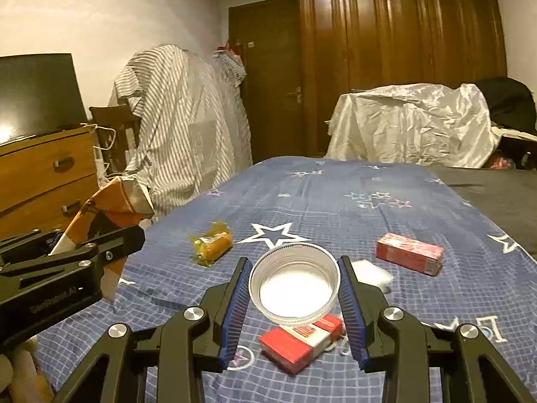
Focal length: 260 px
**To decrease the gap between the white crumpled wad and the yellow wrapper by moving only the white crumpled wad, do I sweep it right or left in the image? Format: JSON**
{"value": "left"}

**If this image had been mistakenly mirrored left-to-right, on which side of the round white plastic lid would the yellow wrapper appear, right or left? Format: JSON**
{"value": "right"}

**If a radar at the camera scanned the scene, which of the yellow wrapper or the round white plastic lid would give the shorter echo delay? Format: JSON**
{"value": "the round white plastic lid"}

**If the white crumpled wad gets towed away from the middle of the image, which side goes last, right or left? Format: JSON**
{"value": "left"}

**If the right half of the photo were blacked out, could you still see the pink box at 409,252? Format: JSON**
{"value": "no"}

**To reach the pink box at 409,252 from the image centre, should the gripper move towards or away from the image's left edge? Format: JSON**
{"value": "away from"}

